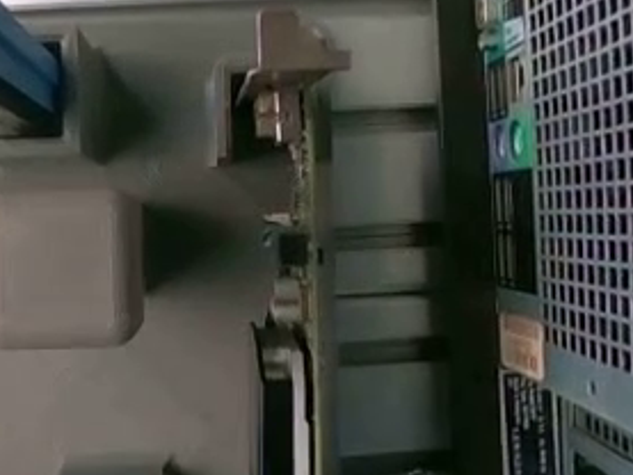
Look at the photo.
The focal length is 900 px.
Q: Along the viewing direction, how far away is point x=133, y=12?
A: 30.4cm or so.
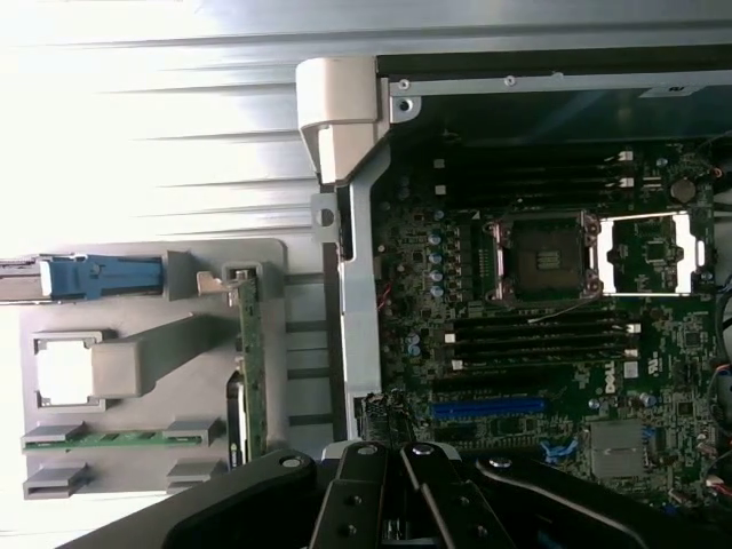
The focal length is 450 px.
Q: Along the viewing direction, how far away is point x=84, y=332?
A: 35.7cm or so.
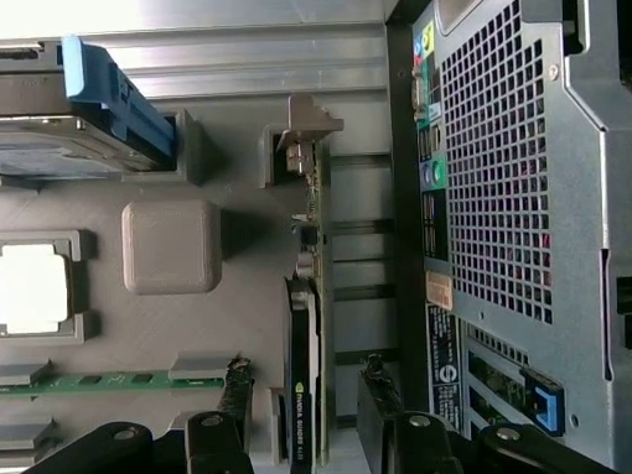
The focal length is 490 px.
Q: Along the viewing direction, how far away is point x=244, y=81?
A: 29.0cm or so.
